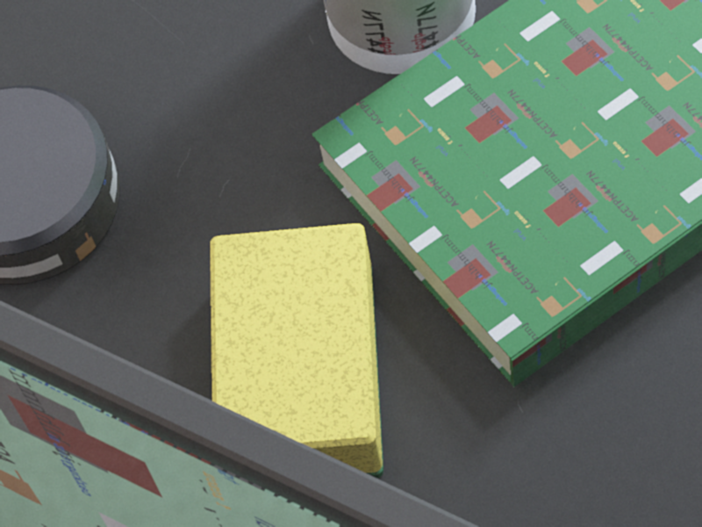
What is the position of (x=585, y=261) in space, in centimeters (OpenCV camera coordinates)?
(9.6, -0.1, 80.3)

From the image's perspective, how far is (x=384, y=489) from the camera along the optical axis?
33.6 centimetres

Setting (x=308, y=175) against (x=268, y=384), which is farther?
(x=308, y=175)

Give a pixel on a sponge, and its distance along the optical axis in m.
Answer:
(299,338), 0.785 m

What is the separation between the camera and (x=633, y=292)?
0.81 m

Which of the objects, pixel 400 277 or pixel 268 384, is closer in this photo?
pixel 268 384

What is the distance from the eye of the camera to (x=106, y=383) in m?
0.35

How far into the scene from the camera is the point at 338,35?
88.6 cm

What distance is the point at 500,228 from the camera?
81.4cm

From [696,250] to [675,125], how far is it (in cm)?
5.4

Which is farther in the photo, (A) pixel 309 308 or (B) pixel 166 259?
(B) pixel 166 259

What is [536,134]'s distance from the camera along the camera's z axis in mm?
834

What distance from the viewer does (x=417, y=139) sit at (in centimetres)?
83.9

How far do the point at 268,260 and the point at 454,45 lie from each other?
0.14 metres

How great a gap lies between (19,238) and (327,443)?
0.16 m

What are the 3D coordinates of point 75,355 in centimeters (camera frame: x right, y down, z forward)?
(-5.0, 1.7, 35.5)

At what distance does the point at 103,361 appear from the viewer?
354mm

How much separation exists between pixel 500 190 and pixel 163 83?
17.4 centimetres
